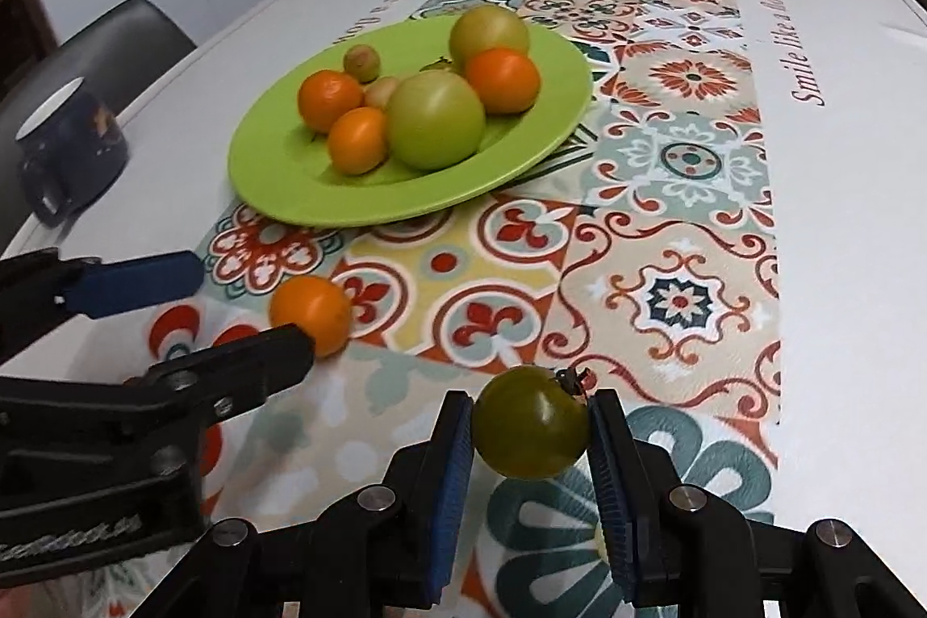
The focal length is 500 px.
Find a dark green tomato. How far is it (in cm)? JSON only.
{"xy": [529, 430], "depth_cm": 10.2}
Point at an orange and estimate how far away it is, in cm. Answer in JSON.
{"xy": [314, 302], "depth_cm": 16.8}
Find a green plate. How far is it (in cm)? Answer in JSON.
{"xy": [278, 168], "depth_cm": 24.6}
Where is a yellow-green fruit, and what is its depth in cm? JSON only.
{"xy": [489, 26], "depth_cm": 25.7}
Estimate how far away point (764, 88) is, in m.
0.286
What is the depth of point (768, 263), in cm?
19.7
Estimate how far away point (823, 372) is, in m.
0.163
